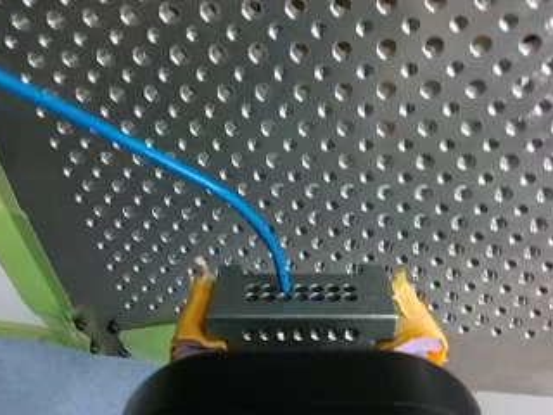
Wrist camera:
Work out whether the spot at pixel (47, 66) or the black connector at (305, 317) is the more distant one.
the spot at pixel (47, 66)

Estimate depth: the spot at pixel (419, 153). I need it in cm. Round it.
The camera is 27 centimetres from the spot at pixel (419, 153).

Report the point-to-point distance between the spot at pixel (4, 63) and the black connector at (305, 317). I need it in cm. Round it.
That's roughly 25 centimetres.

which one is more distant the spot at pixel (215, 384) or the spot at pixel (7, 343)
The spot at pixel (7, 343) is the farther one.

Say how far the spot at pixel (80, 47) is from the spot at pixel (327, 78). I need it in cm. Round it.
It comes to 13 centimetres.

What's the distance to the spot at pixel (327, 78) from the camera position, in cm? Round it.
Somewhere near 25 centimetres.

